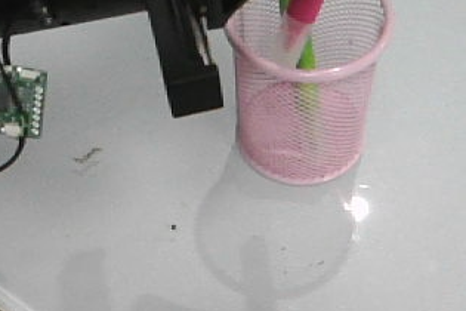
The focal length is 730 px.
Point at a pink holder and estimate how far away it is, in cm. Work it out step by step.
Location: (302, 119)
Edge pixels: (238, 82), (373, 69)
Size in the image = sqrt((373 - 238)^2 + (82 - 69)^2) = 136 px
True size ≈ 7.1 cm
Depth = focal length * true size / size in the image = 730 * 7.1 / 136 = 38.1 cm
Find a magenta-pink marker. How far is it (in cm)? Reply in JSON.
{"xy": [292, 22], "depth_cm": 36.0}
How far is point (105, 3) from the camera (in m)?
0.27
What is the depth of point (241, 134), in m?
0.43
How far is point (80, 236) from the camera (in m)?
0.42
